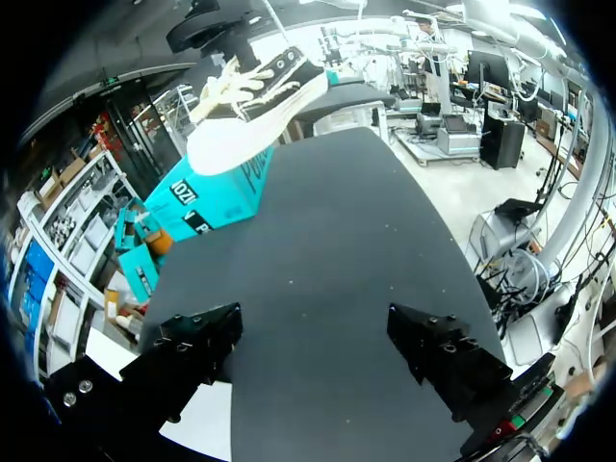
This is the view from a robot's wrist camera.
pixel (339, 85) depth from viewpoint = 77.4 inches.
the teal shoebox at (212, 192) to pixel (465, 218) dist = 58.5 inches.
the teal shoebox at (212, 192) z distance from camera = 15.6 inches.
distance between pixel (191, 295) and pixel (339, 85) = 103.5 inches.
